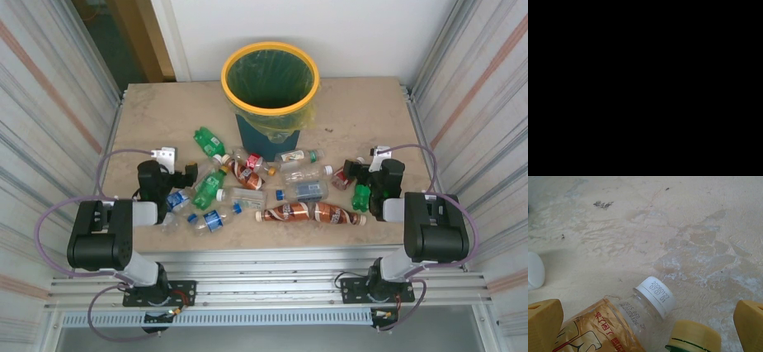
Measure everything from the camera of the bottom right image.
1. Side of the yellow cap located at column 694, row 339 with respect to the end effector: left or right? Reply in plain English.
In this image, the yellow cap located at column 694, row 339 sits on the gripper's right.
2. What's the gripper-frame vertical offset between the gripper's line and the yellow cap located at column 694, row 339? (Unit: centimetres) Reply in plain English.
To line the gripper up with the yellow cap located at column 694, row 339 in its own frame, it must move 1.9 cm down.
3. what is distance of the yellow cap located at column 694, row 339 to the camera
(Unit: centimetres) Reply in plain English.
The yellow cap located at column 694, row 339 appears at a camera distance of 9.7 cm.
